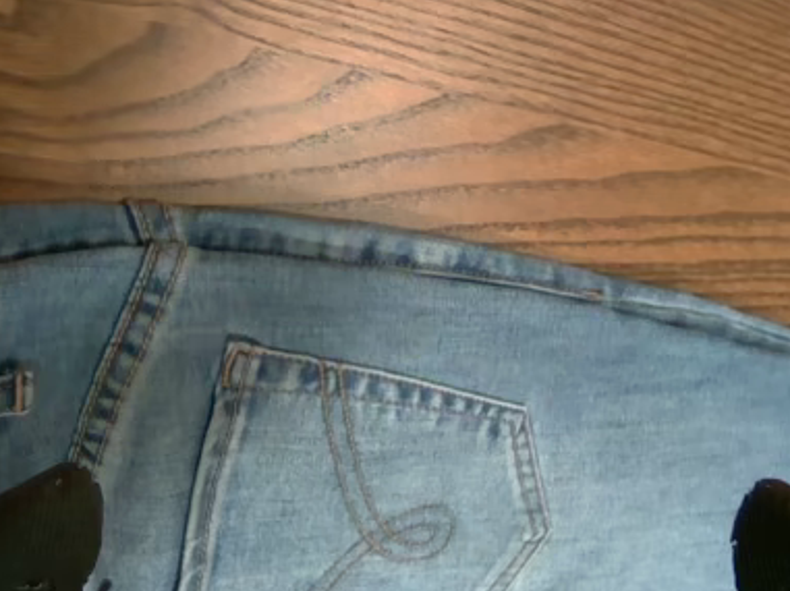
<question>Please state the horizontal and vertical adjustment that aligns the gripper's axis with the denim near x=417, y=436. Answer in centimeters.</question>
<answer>0.2 centimeters to the left, 9.5 centimeters down.</answer>
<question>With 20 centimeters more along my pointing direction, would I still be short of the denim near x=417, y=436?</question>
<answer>No.</answer>
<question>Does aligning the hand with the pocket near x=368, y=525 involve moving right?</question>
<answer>No.</answer>
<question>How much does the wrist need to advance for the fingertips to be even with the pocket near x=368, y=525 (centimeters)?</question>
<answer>Around 10.9 centimeters.</answer>
